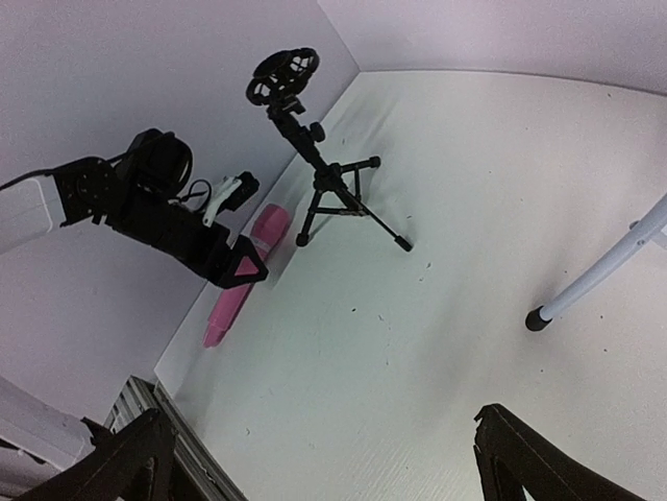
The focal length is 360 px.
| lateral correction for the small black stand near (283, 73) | left |
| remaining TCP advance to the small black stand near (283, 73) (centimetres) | 36.2 |
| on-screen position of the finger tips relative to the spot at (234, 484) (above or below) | above |
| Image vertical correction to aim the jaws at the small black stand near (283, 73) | up |
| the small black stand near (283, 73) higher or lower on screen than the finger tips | higher |
